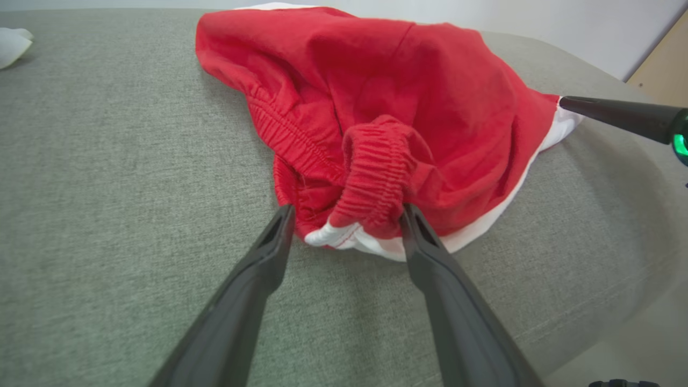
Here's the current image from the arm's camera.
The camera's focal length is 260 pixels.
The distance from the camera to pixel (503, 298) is 12.7cm.
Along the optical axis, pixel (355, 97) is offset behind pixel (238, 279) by 6.0cm.
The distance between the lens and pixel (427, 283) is 7.6cm.
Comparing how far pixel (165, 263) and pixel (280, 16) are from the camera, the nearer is pixel (165, 263).
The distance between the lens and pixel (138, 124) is 14.6cm.
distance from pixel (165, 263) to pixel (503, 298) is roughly 15.5cm
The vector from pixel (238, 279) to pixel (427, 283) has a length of 5.3cm.
